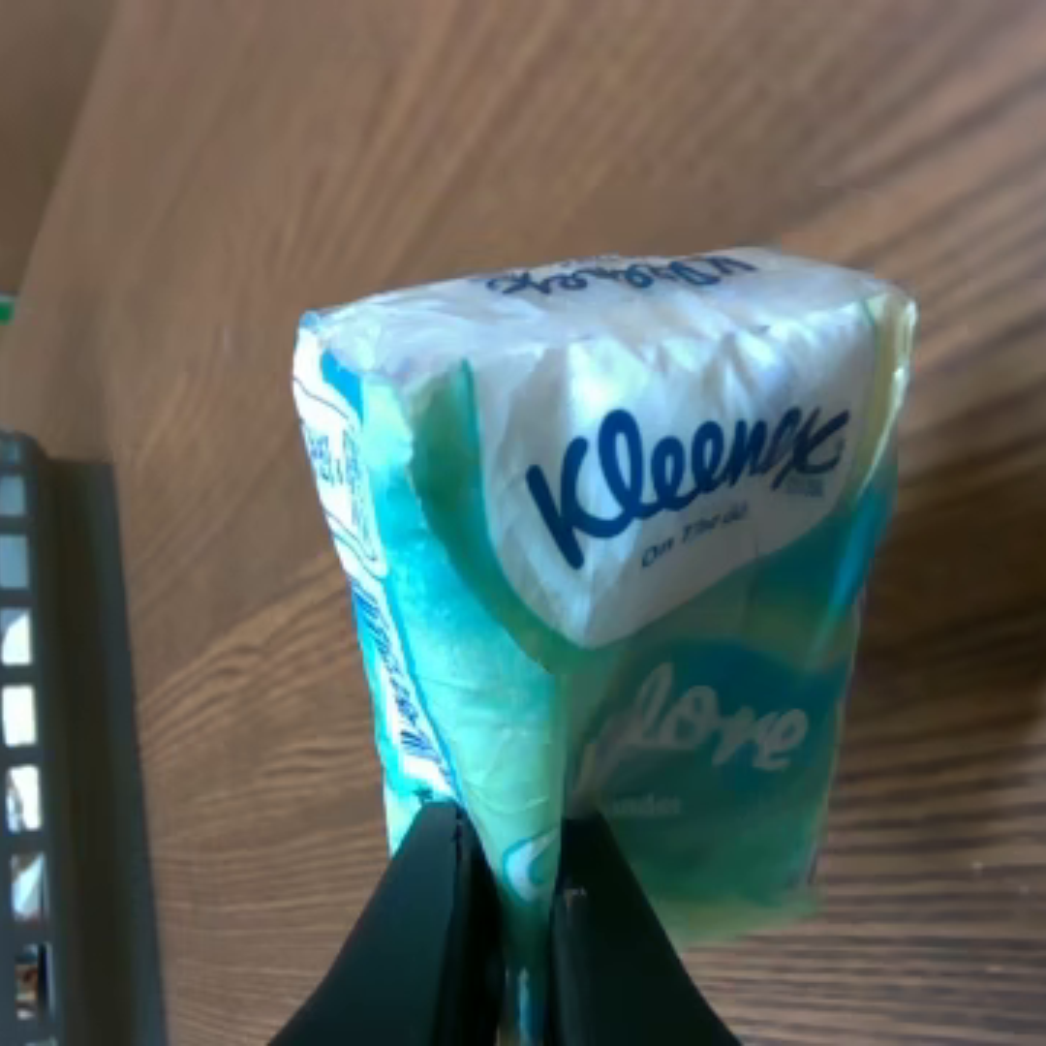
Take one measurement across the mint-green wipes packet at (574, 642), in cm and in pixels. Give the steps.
Real span ≈ 5.3 cm
Edge pixels: (371, 683), (861, 585)
Apparent span = √((861 − 371)² + (683 − 585)²) = 500 px
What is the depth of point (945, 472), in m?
0.135
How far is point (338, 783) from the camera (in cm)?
28.3
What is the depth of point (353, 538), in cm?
8.2
